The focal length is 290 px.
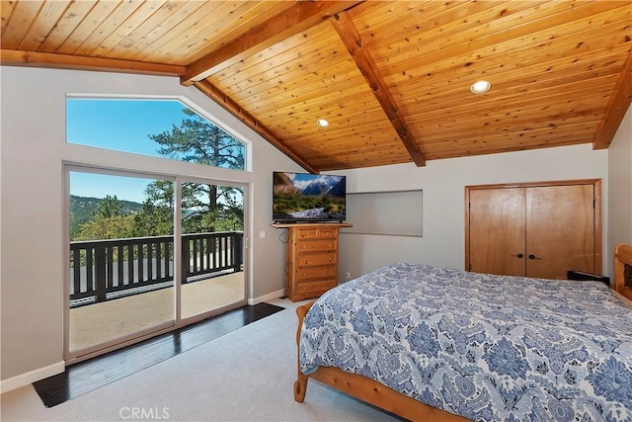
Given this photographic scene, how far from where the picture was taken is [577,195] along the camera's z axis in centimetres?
365

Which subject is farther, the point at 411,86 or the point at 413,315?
the point at 411,86

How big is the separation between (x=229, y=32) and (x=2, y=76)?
6.02 feet

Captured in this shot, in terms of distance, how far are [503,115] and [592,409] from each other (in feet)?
9.71

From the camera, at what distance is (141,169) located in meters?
3.18

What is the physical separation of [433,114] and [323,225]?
2288mm

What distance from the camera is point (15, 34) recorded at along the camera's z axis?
2.13m

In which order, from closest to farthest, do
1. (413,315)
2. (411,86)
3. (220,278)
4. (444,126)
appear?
(413,315)
(411,86)
(444,126)
(220,278)

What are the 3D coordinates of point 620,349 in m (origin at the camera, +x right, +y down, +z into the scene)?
(1.42, 0.65, 1.33)

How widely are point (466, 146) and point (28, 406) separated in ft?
17.1

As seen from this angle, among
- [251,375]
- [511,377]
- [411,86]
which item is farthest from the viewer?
[411,86]

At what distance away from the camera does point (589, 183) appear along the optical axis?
11.7 ft

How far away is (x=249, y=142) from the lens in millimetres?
4426

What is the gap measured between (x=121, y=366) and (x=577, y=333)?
3.45 m

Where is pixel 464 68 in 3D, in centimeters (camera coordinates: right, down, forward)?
(143, -137, 275)

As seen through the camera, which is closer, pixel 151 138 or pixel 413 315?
pixel 413 315

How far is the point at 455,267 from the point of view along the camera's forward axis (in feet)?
14.3

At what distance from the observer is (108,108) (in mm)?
3041

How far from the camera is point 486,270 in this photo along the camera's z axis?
13.7 feet

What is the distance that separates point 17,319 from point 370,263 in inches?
178

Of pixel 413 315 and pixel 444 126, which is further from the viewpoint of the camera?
pixel 444 126

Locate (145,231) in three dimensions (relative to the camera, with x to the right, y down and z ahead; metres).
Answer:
(-1.99, 0.24, 3.34)

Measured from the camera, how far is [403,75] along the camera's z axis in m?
2.98
